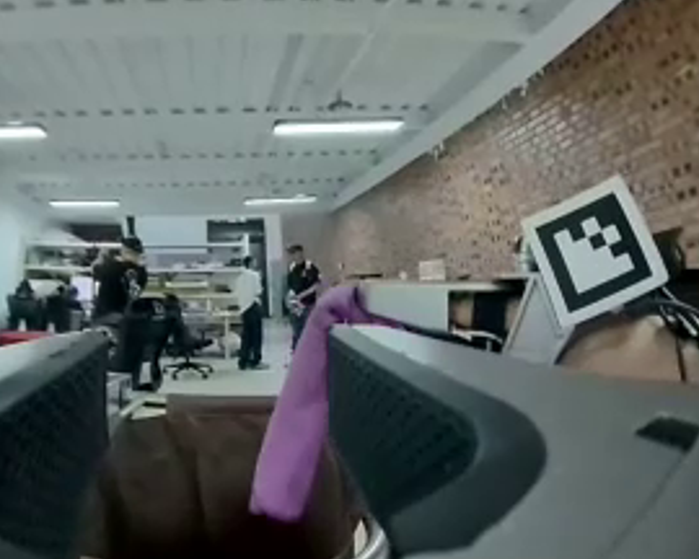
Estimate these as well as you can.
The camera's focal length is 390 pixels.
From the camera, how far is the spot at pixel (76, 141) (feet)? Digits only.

11.9

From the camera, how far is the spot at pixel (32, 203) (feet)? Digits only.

12.7

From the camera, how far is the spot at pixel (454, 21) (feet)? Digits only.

8.5

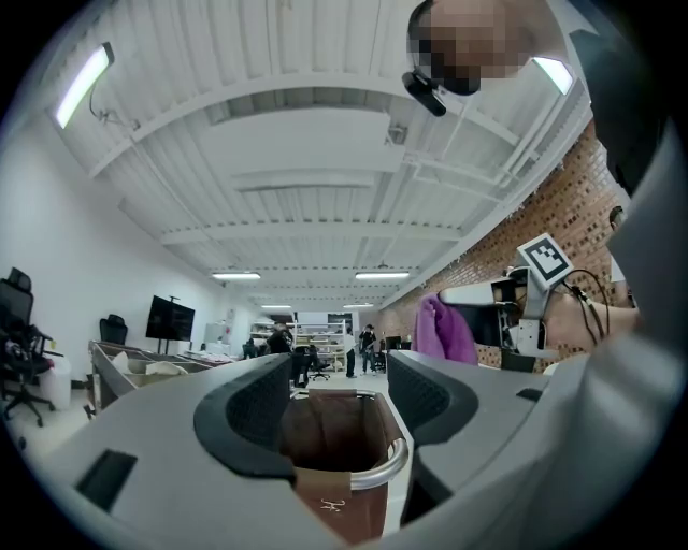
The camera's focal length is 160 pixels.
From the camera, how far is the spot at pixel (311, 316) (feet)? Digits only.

15.3

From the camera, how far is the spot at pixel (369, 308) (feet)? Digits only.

15.7

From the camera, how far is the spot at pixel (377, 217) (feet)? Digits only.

8.3

